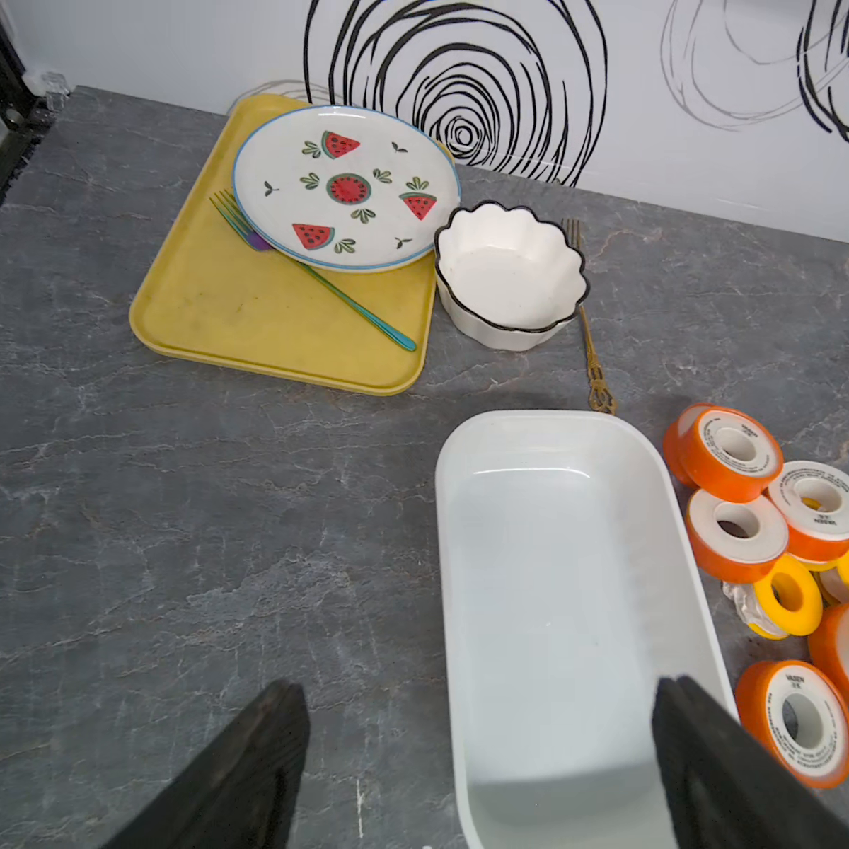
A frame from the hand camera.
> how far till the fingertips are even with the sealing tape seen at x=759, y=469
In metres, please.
0.244 metres.
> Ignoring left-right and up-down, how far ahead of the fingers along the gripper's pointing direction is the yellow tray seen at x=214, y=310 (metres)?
0.320 metres.
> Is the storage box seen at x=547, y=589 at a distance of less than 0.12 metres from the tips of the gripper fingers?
No.
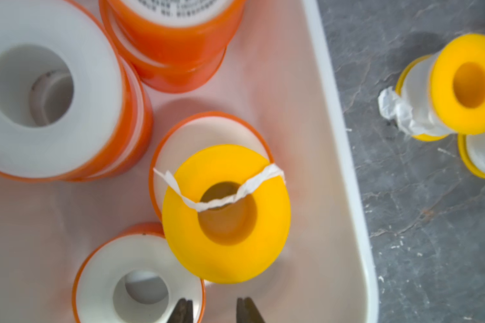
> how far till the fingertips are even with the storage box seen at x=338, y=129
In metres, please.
0.023 metres.
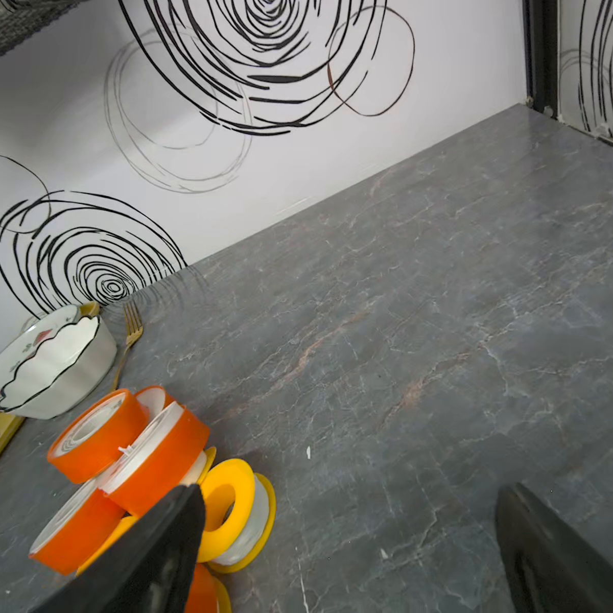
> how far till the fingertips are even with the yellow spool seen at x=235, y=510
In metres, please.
0.075 metres.
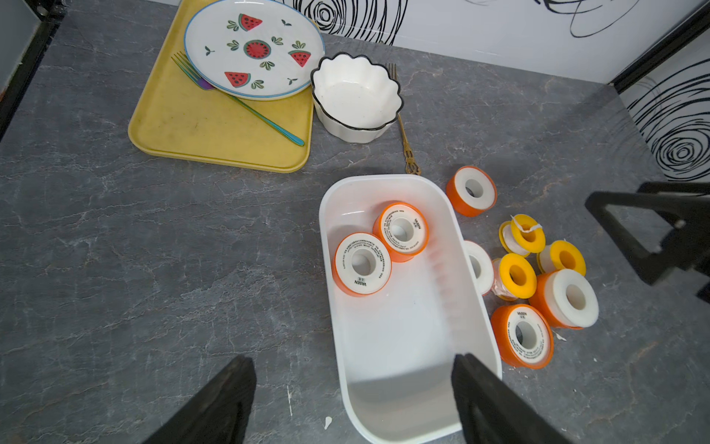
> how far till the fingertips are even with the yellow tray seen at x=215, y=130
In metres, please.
0.298 metres.
